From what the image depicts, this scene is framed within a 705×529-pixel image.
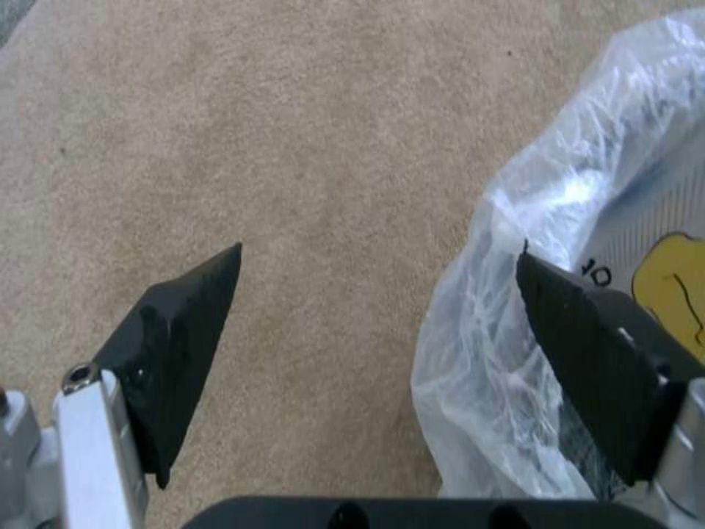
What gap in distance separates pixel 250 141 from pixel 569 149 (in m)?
0.377

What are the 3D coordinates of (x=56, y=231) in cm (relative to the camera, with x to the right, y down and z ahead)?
(-34.4, -3.1, 41.4)

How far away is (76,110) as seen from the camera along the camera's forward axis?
449 millimetres

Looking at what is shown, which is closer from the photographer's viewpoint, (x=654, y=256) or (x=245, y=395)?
(x=654, y=256)

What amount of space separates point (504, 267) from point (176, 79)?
46.4 cm

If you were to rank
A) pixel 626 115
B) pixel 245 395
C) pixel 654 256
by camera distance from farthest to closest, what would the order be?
pixel 245 395
pixel 654 256
pixel 626 115

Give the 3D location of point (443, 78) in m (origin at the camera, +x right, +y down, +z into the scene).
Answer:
(0.119, -0.181, 0.457)

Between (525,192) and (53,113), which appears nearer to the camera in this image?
(525,192)

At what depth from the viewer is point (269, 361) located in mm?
382

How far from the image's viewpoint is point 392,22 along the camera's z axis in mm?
476

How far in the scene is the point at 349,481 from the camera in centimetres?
35.8

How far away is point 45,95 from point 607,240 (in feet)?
2.055

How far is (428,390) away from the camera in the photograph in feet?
0.545

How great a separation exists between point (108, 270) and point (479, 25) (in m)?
0.513

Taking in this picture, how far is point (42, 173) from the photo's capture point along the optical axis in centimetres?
43.0

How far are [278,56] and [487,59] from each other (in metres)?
0.272

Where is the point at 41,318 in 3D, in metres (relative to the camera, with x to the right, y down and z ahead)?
(-0.342, 0.043, 0.392)

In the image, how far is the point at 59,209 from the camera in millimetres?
420

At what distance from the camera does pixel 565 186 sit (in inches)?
5.32

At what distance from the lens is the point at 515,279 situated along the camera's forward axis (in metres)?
0.135

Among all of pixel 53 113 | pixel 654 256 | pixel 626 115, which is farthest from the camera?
pixel 53 113

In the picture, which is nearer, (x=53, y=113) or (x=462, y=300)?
(x=462, y=300)

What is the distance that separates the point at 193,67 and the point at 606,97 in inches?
18.42
